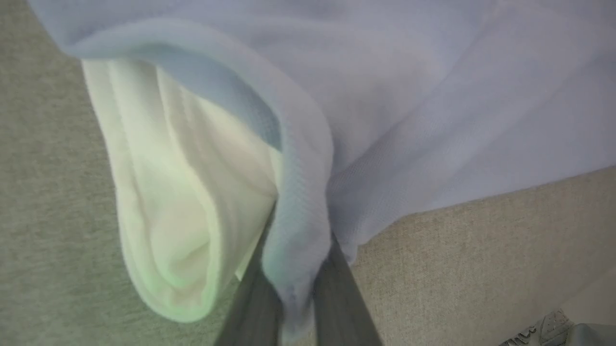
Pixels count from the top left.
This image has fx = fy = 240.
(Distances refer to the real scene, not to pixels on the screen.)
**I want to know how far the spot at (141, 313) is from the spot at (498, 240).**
Around 20.0 cm.

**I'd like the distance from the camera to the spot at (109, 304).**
Around 9.1 cm.

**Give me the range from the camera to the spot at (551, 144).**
Around 15.2 cm.

